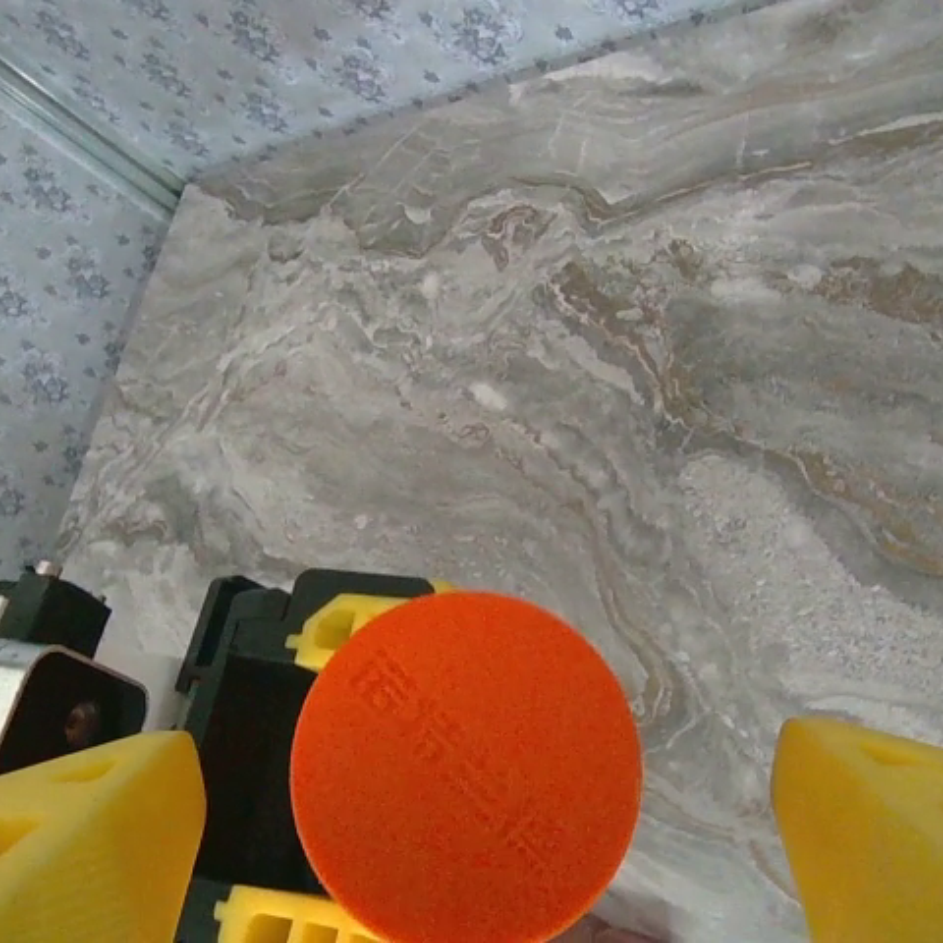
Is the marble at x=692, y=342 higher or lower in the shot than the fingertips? The marble at x=692, y=342 is higher in the shot.
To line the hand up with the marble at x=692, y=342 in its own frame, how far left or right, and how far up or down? You'd move 114 mm right and 40 mm down.
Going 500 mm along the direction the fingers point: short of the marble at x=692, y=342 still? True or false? False.
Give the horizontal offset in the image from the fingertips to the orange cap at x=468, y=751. Best guess: 2 mm left.
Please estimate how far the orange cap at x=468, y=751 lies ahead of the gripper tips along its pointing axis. Approximately 8 mm.
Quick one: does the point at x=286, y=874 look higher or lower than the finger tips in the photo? In the photo, the point at x=286, y=874 appears lower than the finger tips.
